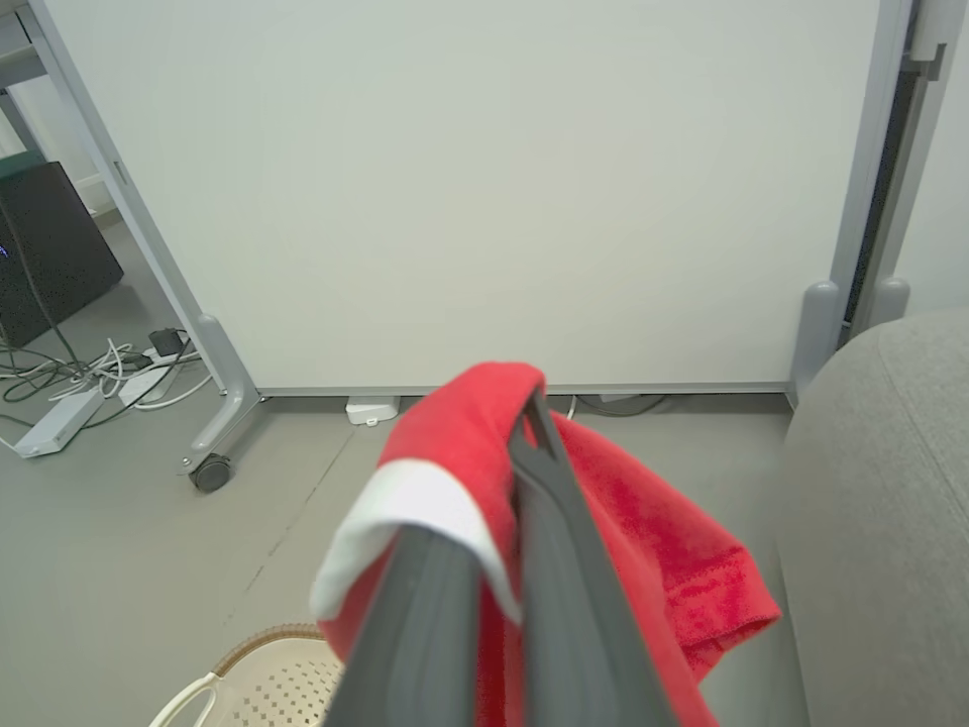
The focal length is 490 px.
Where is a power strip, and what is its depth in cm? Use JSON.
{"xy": [57, 419], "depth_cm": 106.5}
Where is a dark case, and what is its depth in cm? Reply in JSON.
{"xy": [36, 242], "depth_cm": 163.8}
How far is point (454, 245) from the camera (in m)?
0.679
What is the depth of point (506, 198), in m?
0.627
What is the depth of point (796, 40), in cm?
47.8
